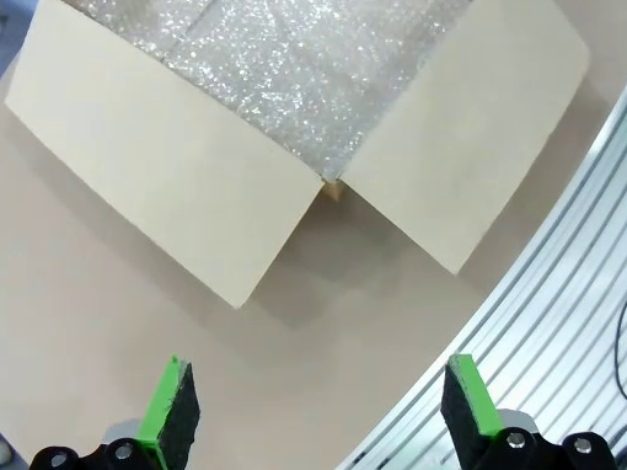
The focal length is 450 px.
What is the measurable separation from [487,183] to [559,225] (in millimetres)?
284

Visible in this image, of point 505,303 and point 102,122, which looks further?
point 505,303

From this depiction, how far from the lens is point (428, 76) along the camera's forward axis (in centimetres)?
28.9

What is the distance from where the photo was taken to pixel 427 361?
1.282 ft

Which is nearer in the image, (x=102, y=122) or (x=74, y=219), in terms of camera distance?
(x=102, y=122)

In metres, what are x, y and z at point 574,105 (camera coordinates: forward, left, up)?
(0.383, -0.263, 0.131)

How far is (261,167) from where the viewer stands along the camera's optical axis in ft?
1.02

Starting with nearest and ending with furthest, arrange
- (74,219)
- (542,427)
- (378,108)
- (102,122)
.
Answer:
(102,122), (378,108), (74,219), (542,427)

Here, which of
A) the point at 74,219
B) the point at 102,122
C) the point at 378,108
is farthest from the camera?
the point at 74,219

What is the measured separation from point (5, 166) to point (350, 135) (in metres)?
0.40

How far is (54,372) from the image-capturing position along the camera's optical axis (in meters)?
0.43

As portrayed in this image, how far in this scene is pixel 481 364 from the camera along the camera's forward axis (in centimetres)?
53.0

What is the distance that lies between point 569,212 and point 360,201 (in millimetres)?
322

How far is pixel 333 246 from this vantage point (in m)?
0.40

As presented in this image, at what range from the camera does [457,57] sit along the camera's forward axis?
0.955 feet

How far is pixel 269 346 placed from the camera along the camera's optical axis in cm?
40.6

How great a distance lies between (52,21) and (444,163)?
0.37m

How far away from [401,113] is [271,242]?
13.0 centimetres

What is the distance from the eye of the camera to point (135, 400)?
41.7 centimetres

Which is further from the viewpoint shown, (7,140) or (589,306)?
(589,306)

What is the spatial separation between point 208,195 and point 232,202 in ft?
0.07

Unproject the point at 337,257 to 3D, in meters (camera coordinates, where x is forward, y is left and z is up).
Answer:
(0.403, -0.022, -0.021)

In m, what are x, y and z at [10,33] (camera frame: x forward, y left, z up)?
(1.477, 1.307, 0.885)
